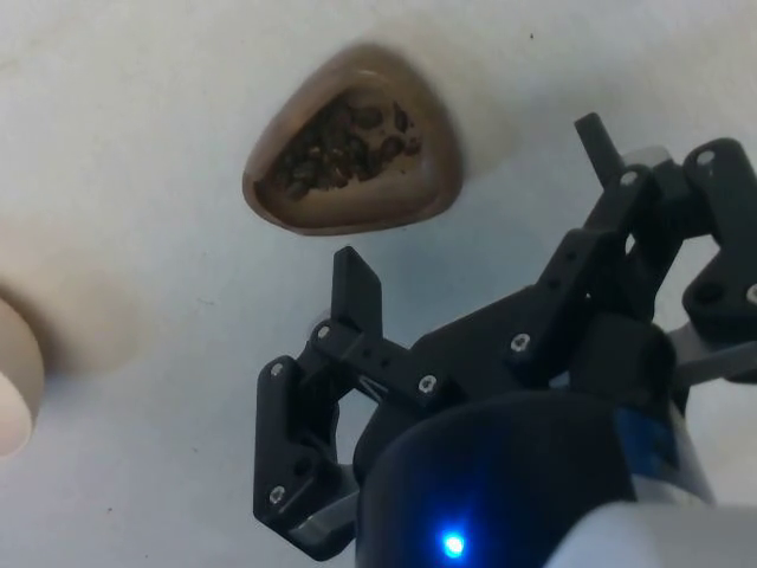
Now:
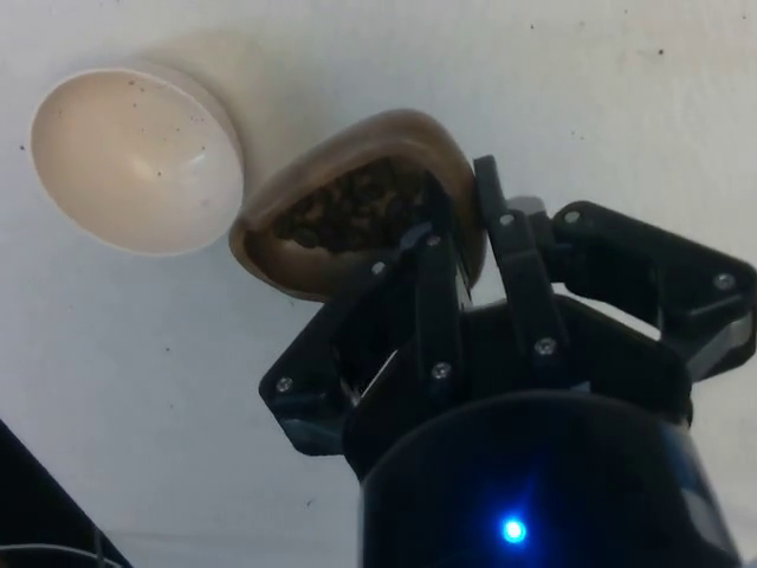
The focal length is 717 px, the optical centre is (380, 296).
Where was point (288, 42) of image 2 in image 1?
[31, 217]
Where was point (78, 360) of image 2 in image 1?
[42, 528]
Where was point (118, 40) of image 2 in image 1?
out of view
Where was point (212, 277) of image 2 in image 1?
[107, 442]
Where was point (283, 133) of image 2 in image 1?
[84, 301]
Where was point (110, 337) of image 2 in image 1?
[55, 507]
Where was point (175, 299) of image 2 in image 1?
[88, 467]
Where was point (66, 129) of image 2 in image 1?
out of view
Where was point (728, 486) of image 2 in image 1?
out of view
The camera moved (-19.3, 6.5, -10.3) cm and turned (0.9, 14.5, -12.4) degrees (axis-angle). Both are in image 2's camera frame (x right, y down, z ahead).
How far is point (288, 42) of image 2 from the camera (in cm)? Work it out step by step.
Match in image 1: (31, 217)
Lens distortion: small
Without the rotation = (31, 217) rotated by (-0.9, -14.5, 12.4) degrees = (-198, 108)
Disparity in x = -198 − 288 = -486 px
Pixels from centre = -198 − 380 = -578 px
Depth = (focal length × move right − pixels from centre × move ahead) / disparity = (717 × (-19.3) − (-578) × (-10.3)) / (-486) = (-13838.1 − 5953.4) / (-486) = -19791.5 / (-486) = 40.7 cm
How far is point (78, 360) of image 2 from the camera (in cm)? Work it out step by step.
Match in image 1: (42, 528)
Lens distortion: small
Without the rotation = (42, 528) rotated by (-0.9, -14.5, 12.4) degrees = (-273, 470)
Disparity in x = -273 − 78 = -351 px
Pixels from centre = -273 − 380 = -653 px
Depth = (focal length × move right − pixels from centre × move ahead) / disparity = (717 × (-19.3) − (-653) × (-10.3)) / (-351) = (-13838.1 − 6725.9) / (-351) = -20564 / (-351) = 58.6 cm
